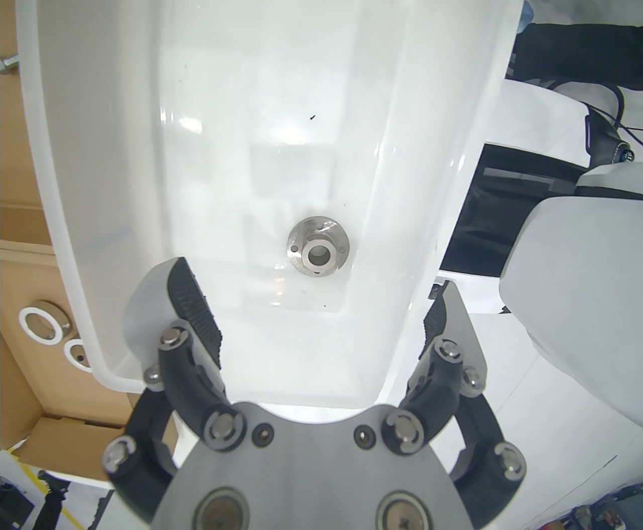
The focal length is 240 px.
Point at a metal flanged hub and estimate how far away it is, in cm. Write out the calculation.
Position in the image: (318, 247)
Edge pixels: (292, 264), (342, 229)
Size in the image = √((342 − 292)² + (264 − 229)²) = 61 px
Actual size ≈ 5.5 cm
Depth = focal length × actual size / size in the image = 240 × 5.5 / 61 = 21.6 cm
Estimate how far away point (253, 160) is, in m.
0.19
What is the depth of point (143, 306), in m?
0.08
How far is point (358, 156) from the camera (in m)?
0.19
